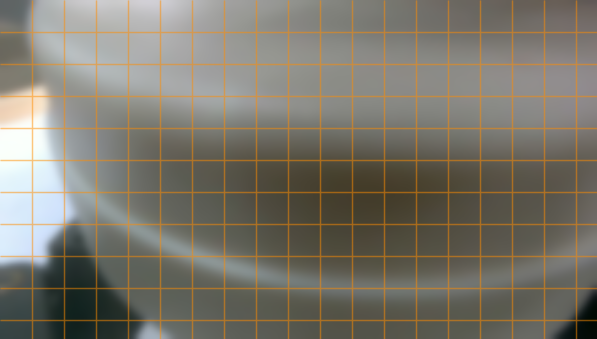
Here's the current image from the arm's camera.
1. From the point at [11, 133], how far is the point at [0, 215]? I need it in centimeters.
Approximately 7.7 cm
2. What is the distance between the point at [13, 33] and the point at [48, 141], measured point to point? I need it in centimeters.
Approximately 115.4 cm
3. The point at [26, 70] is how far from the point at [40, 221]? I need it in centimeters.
Approximately 124.7 cm
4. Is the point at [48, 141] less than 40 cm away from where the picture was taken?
Yep
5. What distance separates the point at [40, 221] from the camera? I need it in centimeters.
Approximately 17.3 cm
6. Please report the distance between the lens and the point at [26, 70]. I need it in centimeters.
Approximately 114.4 cm
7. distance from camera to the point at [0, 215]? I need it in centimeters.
Approximately 17.5 cm
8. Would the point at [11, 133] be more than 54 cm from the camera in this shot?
Nope
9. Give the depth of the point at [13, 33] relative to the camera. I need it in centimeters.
Approximately 108.1 cm
